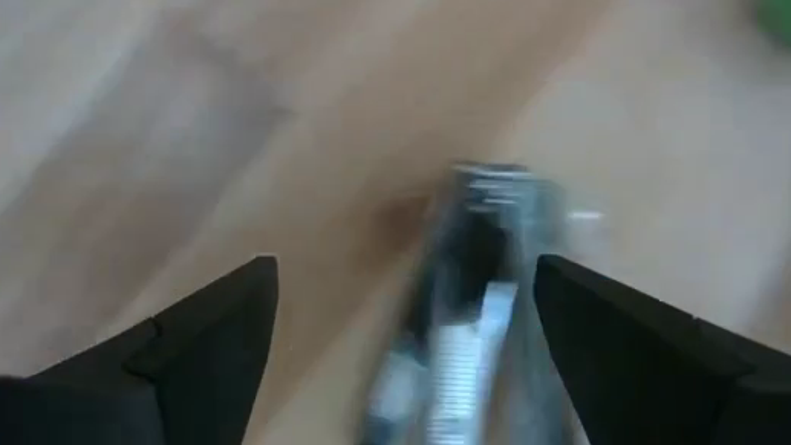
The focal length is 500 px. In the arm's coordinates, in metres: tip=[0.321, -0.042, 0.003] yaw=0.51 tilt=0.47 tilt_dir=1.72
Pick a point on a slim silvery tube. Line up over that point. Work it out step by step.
Slim silvery tube: pixel (465, 311)
Where the gripper would land: (397, 271)
Gap right in the picture ≈ 0.015 m
Gap up in the picture ≈ -0.008 m
Picture right, in the arm's axes = (cos(yaw), sin(yaw)) = (cos(0.51), sin(0.51)) = (0.873, 0.488)
Picture up, in the arm's axes = (-sin(yaw), cos(yaw)) = (-0.488, 0.873)
Move = gap right · picture right + gap up · picture up = 0.015 · (0.873, 0.488) + (-0.008) · (-0.488, 0.873) = (0.017, 0.000) m
New position = tip + move = (0.321, -0.042) + (0.017, 0.000) = (0.338, -0.042) m
Length of the move = √(0.017² + 0.000²) = 0.017 m
Already lined up (within 0.02 m)? 0.017 < 0.02, so yes
